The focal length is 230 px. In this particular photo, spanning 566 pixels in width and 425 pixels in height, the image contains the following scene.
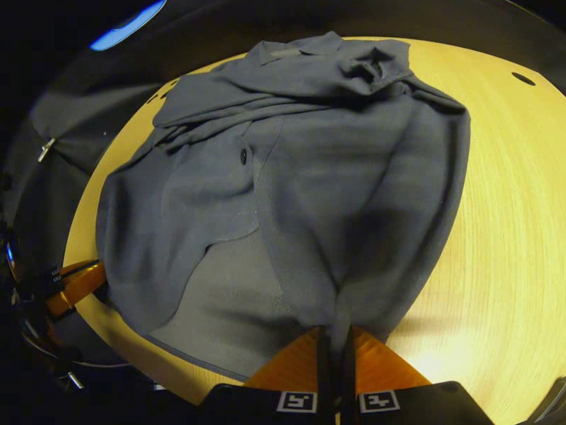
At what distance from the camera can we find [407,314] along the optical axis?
121 mm

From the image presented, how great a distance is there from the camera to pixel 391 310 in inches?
4.64

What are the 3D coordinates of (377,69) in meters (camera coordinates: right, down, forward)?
(0.101, -0.204, 0.212)

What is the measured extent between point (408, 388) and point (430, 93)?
29.1cm

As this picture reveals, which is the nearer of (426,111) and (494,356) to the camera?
(494,356)

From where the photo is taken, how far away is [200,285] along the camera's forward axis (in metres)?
0.17

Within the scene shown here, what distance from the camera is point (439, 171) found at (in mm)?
147

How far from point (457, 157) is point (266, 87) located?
0.730ft

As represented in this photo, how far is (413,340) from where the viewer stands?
111 mm

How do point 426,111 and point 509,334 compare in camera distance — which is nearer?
point 509,334

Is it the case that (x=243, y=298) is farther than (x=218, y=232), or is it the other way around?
(x=218, y=232)

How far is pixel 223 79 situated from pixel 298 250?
311mm

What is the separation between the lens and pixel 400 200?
0.14 m

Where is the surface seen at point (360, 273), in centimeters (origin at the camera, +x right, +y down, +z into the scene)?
(4.8, 4.4, 13.4)

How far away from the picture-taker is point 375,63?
22.3 centimetres

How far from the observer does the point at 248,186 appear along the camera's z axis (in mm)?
188

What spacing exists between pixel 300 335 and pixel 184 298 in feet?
0.35
